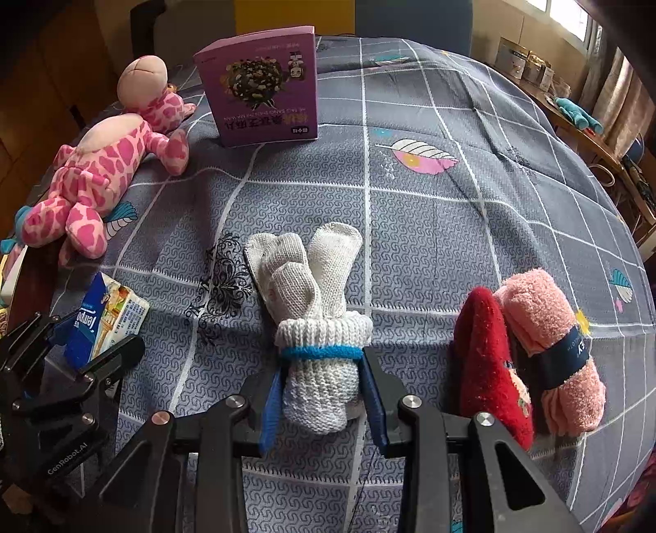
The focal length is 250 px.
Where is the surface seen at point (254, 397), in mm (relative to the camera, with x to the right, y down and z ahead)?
(-24, 40, 82)

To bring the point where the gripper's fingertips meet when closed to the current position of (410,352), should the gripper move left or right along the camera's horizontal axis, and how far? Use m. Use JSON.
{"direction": "right", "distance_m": 0.049}

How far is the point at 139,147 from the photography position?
196 mm

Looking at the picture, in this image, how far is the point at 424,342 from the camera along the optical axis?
13.5 cm

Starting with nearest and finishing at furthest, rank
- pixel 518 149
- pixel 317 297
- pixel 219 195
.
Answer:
1. pixel 317 297
2. pixel 219 195
3. pixel 518 149

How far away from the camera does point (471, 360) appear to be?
0.105 meters

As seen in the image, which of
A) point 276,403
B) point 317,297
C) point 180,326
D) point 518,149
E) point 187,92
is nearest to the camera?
point 276,403

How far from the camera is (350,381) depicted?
0.100 metres

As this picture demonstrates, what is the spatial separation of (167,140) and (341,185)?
212 millimetres

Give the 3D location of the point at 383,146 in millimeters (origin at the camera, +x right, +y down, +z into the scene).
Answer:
(61, -140, 219)

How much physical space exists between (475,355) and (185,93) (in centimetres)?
61.8

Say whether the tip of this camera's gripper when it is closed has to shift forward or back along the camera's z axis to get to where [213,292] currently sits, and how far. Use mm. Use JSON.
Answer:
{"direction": "forward", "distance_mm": 22}

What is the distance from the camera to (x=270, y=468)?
106mm

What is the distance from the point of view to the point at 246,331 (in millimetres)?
140

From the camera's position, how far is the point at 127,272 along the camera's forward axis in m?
0.157

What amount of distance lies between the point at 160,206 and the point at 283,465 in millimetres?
228

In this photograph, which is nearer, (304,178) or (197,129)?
(304,178)

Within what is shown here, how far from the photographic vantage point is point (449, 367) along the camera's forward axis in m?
0.129

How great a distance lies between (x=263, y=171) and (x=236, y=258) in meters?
0.097

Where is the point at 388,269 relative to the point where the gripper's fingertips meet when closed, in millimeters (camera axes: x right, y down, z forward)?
(42, -48, 31)

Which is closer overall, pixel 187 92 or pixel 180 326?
pixel 180 326

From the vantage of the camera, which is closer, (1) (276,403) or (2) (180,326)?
(1) (276,403)

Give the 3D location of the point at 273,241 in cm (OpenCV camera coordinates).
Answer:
(-3.0, -2.8, 15.2)

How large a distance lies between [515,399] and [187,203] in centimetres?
26.3

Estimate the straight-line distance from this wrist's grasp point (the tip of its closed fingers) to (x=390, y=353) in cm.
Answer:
3.7

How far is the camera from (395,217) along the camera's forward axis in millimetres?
180

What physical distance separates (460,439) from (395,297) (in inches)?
3.88
